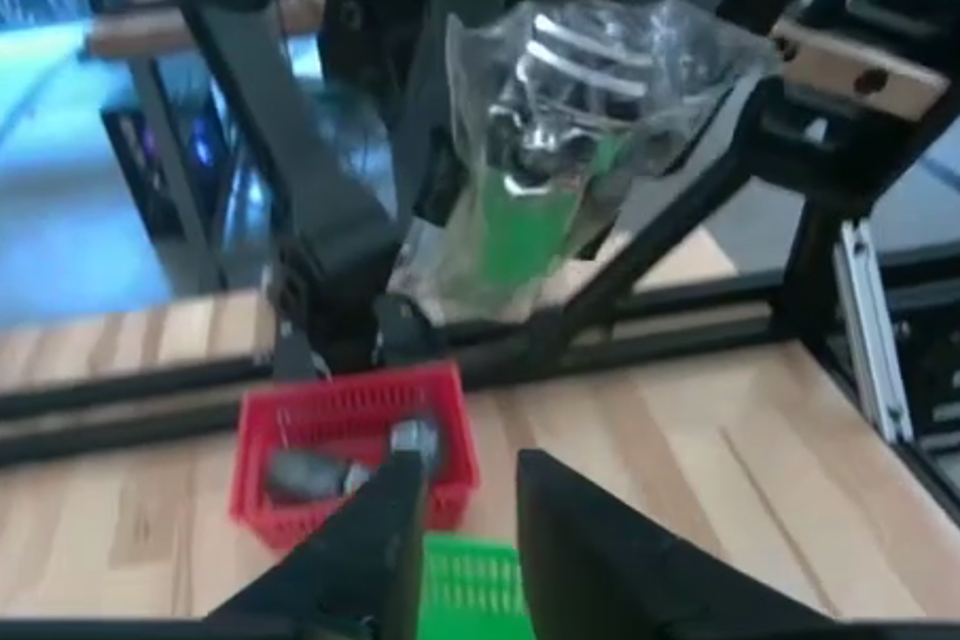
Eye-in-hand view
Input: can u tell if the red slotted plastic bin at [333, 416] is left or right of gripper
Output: Left.
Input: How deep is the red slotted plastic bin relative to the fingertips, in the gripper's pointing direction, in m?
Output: 0.357 metres.
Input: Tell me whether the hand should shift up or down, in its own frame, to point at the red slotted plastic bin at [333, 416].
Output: Down.
